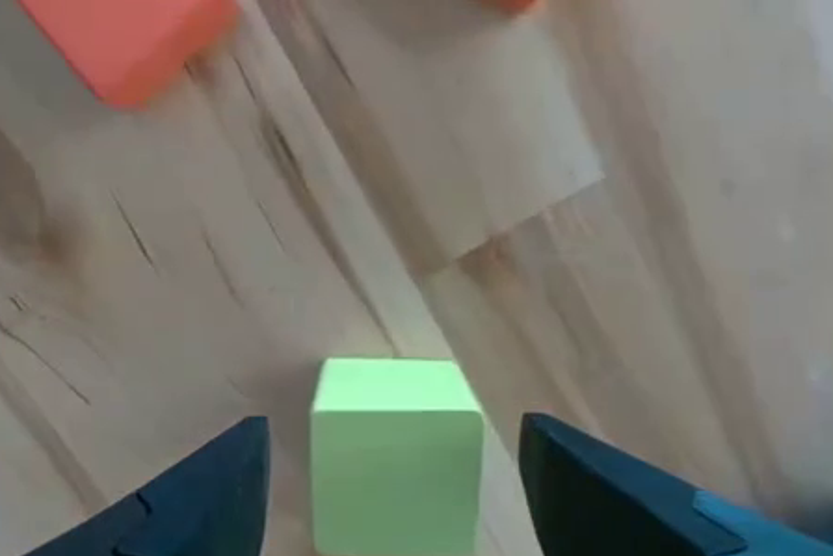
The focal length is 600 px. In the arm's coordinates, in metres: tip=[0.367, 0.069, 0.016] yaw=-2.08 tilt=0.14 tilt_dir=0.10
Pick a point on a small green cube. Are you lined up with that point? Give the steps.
Small green cube: pixel (393, 458)
Going straight down, the gripper lands at: (402, 438)
Offset right in the picture ≈ -0.002 m
Offset up in the picture ≈ -0.001 m
Picture right, in the arm's axes = (cos(yaw), sin(yaw)) = (cos(-2.08), sin(-2.08)) = (-0.487, -0.873)
Picture up, in the arm's axes = (-sin(yaw), cos(yaw)) = (0.873, -0.487)
Move = offset right × picture right + offset up × picture up = -0.002 × (-0.487, -0.873) + (-0.001) × (0.873, -0.487) = (0.000, 0.002) m
Goal = tip + move = (0.367, 0.069) + (0.000, 0.002) = (0.367, 0.071) m
Length of the move = √(0.000² + 0.002²) = 0.002 m
Lined up (within 0.02 m)? 0.002 < 0.02, so yes
